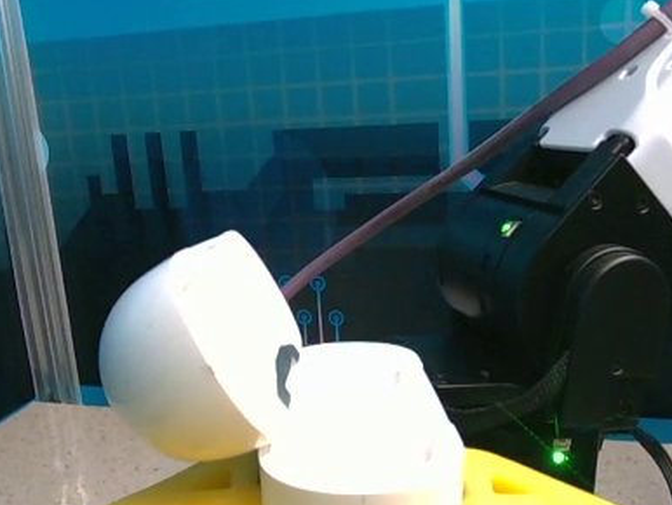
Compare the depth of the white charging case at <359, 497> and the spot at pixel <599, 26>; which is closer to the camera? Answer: the white charging case at <359, 497>
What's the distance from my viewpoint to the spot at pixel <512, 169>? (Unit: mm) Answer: 257 mm
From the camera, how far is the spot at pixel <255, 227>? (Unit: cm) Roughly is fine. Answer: 74 cm
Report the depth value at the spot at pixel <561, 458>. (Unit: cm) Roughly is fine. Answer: 23 cm
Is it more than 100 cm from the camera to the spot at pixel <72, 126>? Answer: no
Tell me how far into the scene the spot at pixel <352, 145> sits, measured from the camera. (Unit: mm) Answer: 692 mm
